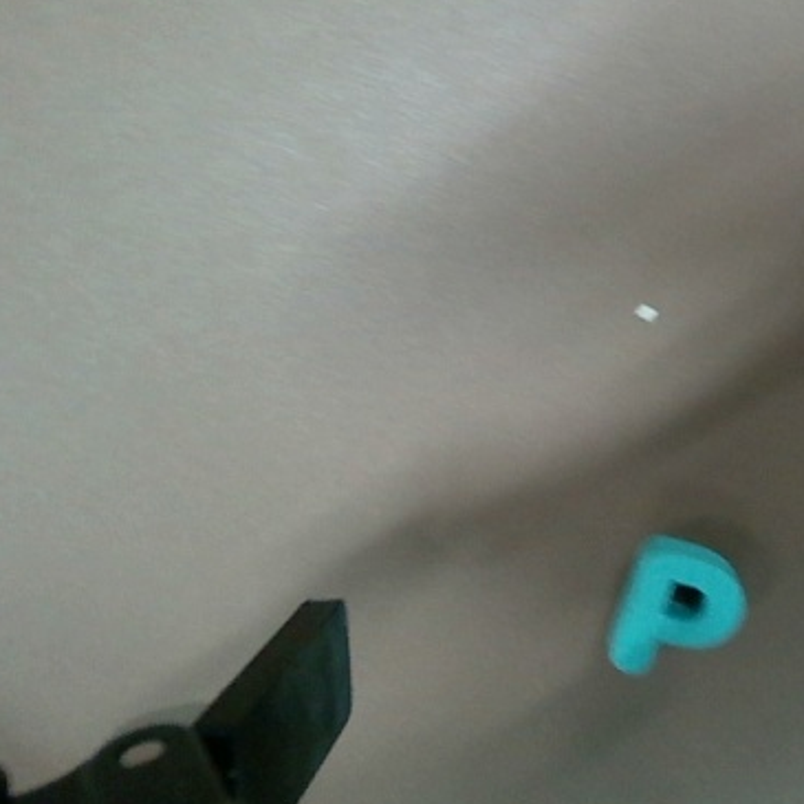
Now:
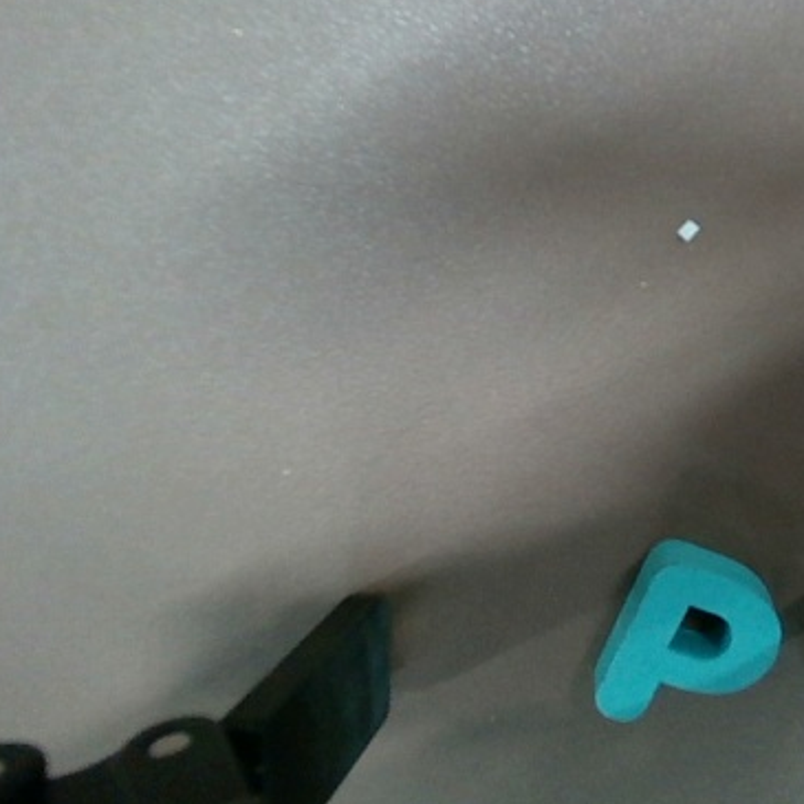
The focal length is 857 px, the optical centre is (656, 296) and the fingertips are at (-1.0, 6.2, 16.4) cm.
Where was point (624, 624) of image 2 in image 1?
[625, 596]
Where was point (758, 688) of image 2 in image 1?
[735, 644]
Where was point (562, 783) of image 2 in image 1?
[590, 719]
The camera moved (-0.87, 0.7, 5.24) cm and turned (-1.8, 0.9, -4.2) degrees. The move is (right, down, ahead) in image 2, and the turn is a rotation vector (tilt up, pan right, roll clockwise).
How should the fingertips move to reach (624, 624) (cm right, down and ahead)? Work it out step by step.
Match in image 1: (625, 596)
Lens distortion: small
Corrected for the turn = (625, 596) rotated by (1.8, -0.9, 4.2) degrees = (591, 563)
Parallax in y = 563 - 624 = -61 px
Pixels from centre = 563 - 296 = 267 px
Depth = (focal length * move down - pixels from centre * move ahead) / parallax = (857 * 0.7 - 267 * 5.24) / (-61) = (599.9 - 1399.08) / (-61) = -799.18 / (-61) = 13.1 cm
Right of the camera = (x - centre x) * depth / focal length = (624 - 656) * 13.1 / 857 = -0.5 cm
Down from the camera = (y - centre y) * depth / focal length = (624 - 296) * 13.1 / 857 = 5.0 cm
Offset = (right, down, depth) - fingertips = (-0.5, 5.0, 13.1) - (-1.0, 6.2, 16.4) = (0.5, -1.2, -3.3) cm
Would closing now pinch that exact spot? maybe
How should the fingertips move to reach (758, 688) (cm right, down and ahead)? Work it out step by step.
Match in image 1: (735, 644)
Lens distortion: small
Corrected for the turn = (735, 644) rotated by (1.8, -0.9, 4.2) degrees = (696, 617)
Parallax in y = 617 - 688 = -71 px
Pixels from centre = 617 - 296 = 321 px
Depth = (focal length * move down - pixels from centre * move ahead) / parallax = (857 * 0.7 - 321 * 5.24) / (-71) = (599.9 - 1682.04) / (-71) = -1082.14 / (-71) = 15.2 cm
Right of the camera = (x - centre x) * depth / focal length = (758 - 656) * 15.2 / 857 = 1.8 cm
Down from the camera = (y - centre y) * depth / focal length = (688 - 296) * 15.2 / 857 = 7.0 cm
Offset = (right, down, depth) - fingertips = (1.8, 7.0, 15.2) - (-1.0, 6.2, 16.4) = (2.8, 0.8, -1.2) cm
Would closing now pinch that exact spot? maybe
